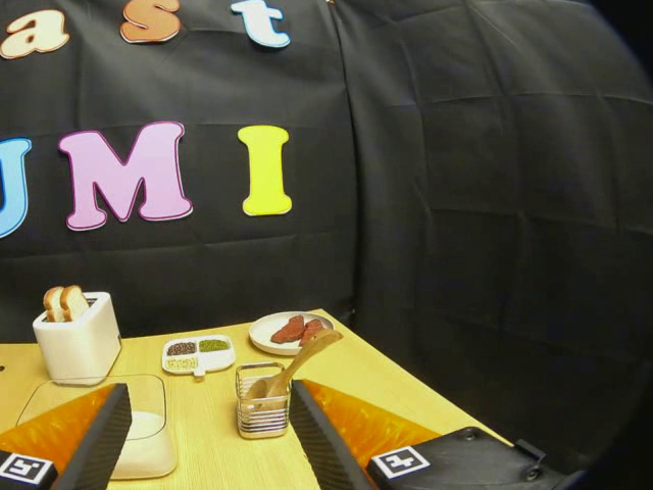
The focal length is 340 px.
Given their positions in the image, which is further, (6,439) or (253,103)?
(253,103)

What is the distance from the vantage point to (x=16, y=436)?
2.00 inches

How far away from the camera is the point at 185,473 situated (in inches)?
11.92

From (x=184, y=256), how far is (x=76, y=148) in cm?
46.1

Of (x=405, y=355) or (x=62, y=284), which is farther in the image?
(x=405, y=355)

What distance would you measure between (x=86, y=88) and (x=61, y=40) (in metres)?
0.235

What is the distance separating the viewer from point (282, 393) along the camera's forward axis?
407 mm

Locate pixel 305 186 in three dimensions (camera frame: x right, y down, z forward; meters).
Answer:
(-0.062, -0.214, 1.053)

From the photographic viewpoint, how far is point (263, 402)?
381 millimetres

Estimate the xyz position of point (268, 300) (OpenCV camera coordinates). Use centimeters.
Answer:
(-17.7, 20.0, 101.3)

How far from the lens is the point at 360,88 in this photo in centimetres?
114.5

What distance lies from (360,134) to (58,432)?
1239mm

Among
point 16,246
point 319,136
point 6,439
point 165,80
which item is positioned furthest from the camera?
point 319,136

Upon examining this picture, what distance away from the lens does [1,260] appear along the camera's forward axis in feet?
1.745

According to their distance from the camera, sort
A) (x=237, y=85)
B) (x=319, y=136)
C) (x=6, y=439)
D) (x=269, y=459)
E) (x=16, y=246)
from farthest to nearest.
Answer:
1. (x=319, y=136)
2. (x=237, y=85)
3. (x=16, y=246)
4. (x=269, y=459)
5. (x=6, y=439)

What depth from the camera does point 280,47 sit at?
3.167ft

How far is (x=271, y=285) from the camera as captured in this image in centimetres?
101.3

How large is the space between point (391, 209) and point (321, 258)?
1.035ft

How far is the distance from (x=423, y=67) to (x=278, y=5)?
61.3cm

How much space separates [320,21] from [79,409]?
149.2 cm

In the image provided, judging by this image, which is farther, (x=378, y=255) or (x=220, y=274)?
(x=378, y=255)

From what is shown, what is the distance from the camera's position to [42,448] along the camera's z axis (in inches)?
2.04

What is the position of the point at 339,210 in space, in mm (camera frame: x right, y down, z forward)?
(48, -132, 1142)
